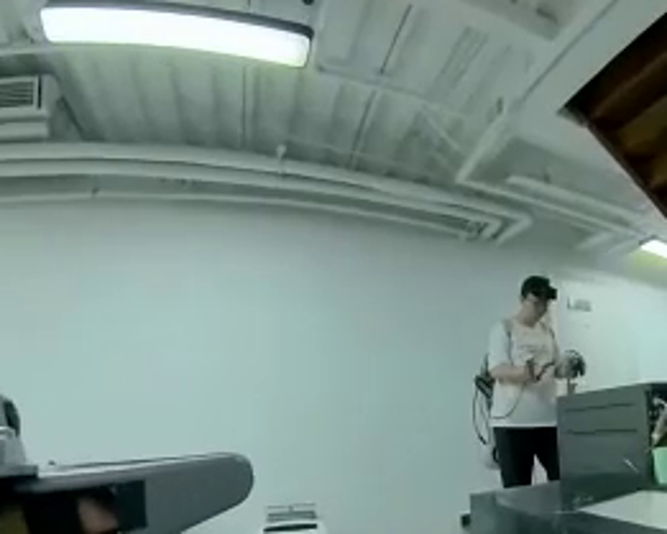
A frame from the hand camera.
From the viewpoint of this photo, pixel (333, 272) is 282.3 cm away.
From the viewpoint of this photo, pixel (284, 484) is 225.5 cm away.
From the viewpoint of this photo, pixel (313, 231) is 291.7 cm away.
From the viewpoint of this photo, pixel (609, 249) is 302.7 cm away.
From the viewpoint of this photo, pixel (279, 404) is 245.0 cm away.
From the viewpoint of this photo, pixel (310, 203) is 283.4 cm away.
